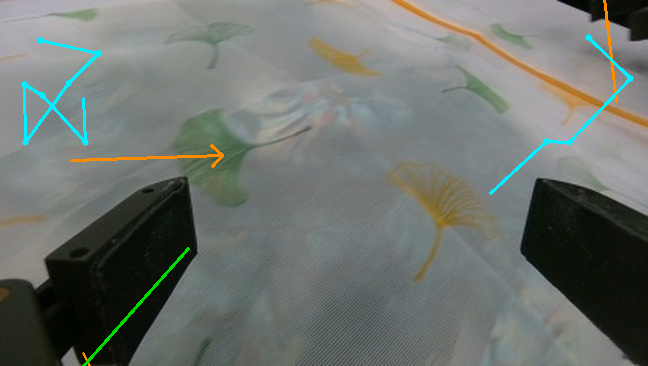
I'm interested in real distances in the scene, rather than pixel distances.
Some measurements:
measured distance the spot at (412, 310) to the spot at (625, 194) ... 190 millimeters.
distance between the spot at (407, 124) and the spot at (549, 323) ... 144 millimeters.
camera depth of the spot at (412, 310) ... 158 millimeters.
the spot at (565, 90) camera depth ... 302 millimeters.
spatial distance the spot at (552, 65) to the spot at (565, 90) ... 42 millimeters.
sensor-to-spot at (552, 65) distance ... 329 millimeters.
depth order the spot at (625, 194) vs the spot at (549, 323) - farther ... The spot at (625, 194).
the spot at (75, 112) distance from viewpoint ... 207 millimeters.
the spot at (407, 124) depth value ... 237 millimeters.
